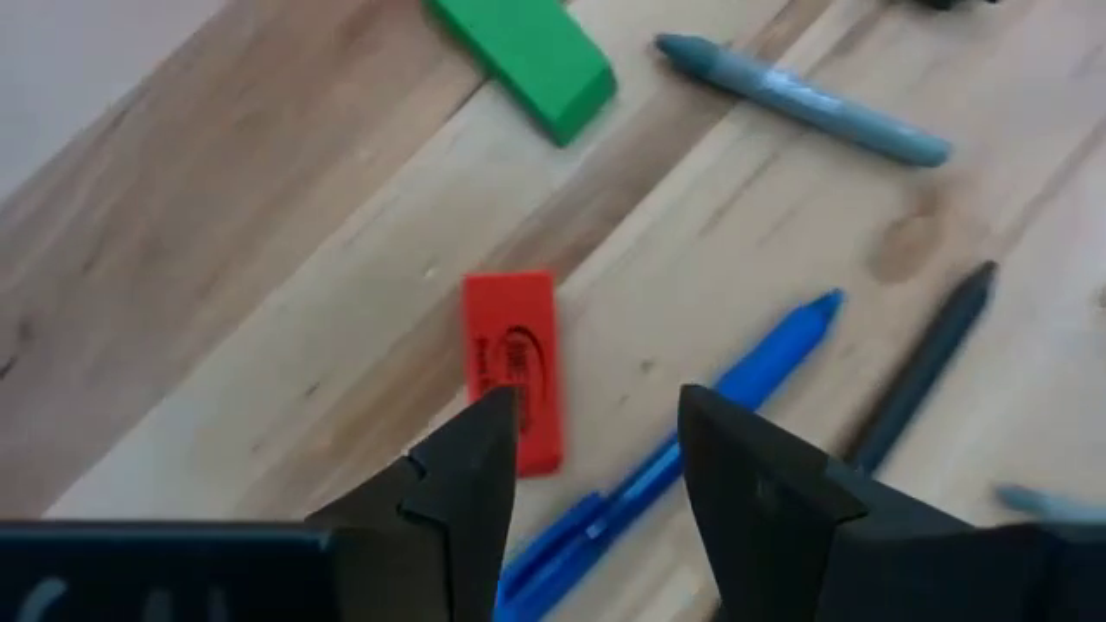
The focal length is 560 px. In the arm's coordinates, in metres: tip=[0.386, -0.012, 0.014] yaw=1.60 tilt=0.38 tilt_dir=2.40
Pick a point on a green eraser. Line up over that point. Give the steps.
Green eraser: pixel (524, 37)
Going straight down, the gripper lands at: (567, 385)
Gap right in the picture: about -0.012 m
Gap up in the picture: about 0.078 m
Picture right, in the arm's axes = (cos(yaw), sin(yaw)) = (cos(1.60), sin(1.60)) = (-0.029, 1.000)
Picture up, in the arm's axes = (-sin(yaw), cos(yaw)) = (-1.000, -0.029)
Move = gap right * picture right + gap up * picture up = -0.012 * (-0.029, 1.000) + 0.078 * (-1.000, -0.029) = (-0.078, -0.014) m
Goal = tip + move = (0.386, -0.012) + (-0.078, -0.014) = (0.308, -0.026) m
Distance to move = sqrt((-0.078)^2 + (-0.014)^2) = 0.079 m
Already lined up (within 0.02 m)? 0.079 >= 0.02, so no
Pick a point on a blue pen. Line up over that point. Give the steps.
Blue pen: pixel (559, 558)
Going straight down, the gripper lands at: (567, 385)
Gap right in the picture: about -0.004 m
Gap up in the picture: about -0.042 m
Picture right, in the arm's axes = (cos(yaw), sin(yaw)) = (cos(1.60), sin(1.60)) = (-0.029, 1.000)
Picture up, in the arm's axes = (-sin(yaw), cos(yaw)) = (-1.000, -0.029)
Move = gap right * picture right + gap up * picture up = -0.004 * (-0.029, 1.000) + (-0.042) * (-1.000, -0.029) = (0.042, -0.003) m
Goal = tip + move = (0.386, -0.012) + (0.042, -0.003) = (0.428, -0.015) m
Distance to move = sqrt(0.042^2 + (-0.003)^2) = 0.042 m
Already lined up (within 0.02 m)? 0.042 >= 0.02, so no
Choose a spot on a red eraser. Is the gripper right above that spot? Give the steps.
Red eraser: pixel (512, 360)
Going straight down, the gripper lands at: (567, 385)
Gap right in the picture: about -0.015 m
Gap up in the picture: about 0.007 m
Picture right, in the arm's axes = (cos(yaw), sin(yaw)) = (cos(1.60), sin(1.60)) = (-0.029, 1.000)
Picture up, in the arm's axes = (-sin(yaw), cos(yaw)) = (-1.000, -0.029)
Move = gap right * picture right + gap up * picture up = -0.015 * (-0.029, 1.000) + 0.007 * (-1.000, -0.029) = (-0.007, -0.015) m
Goal = tip + move = (0.386, -0.012) + (-0.007, -0.015) = (0.379, -0.027) m
Distance to move = sqrt((-0.007)^2 + (-0.015)^2) = 0.017 m
Lined up (within 0.02 m)? 0.017 < 0.02, so yes
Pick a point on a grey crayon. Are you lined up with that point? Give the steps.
Grey crayon: pixel (735, 71)
Going straight down, the gripper lands at: (567, 385)
Gap right in the picture: about 0.040 m
Gap up in the picture: about 0.076 m
Picture right, in the arm's axes = (cos(yaw), sin(yaw)) = (cos(1.60), sin(1.60)) = (-0.029, 1.000)
Picture up, in the arm's axes = (-sin(yaw), cos(yaw)) = (-1.000, -0.029)
Move = gap right * picture right + gap up * picture up = 0.040 * (-0.029, 1.000) + 0.076 * (-1.000, -0.029) = (-0.077, 0.038) m
Goal = tip + move = (0.386, -0.012) + (-0.077, 0.038) = (0.309, 0.026) m
Distance to move = sqrt((-0.077)^2 + 0.038^2) = 0.086 m
Lined up (within 0.02 m)? 0.086 >= 0.02, so no
